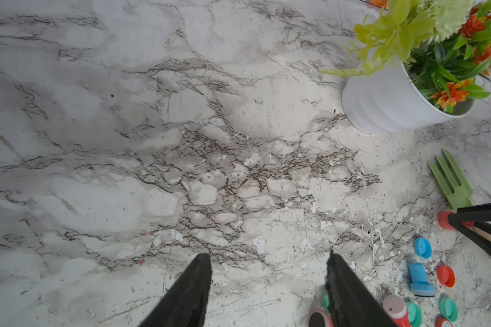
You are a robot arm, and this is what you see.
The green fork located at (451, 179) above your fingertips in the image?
yep

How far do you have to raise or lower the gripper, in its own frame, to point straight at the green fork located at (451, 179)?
down by 5.3 in

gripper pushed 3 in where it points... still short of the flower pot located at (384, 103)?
yep

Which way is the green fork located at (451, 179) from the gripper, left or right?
right

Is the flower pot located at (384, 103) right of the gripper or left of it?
right

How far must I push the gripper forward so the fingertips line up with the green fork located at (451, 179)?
roughly 9.4 in

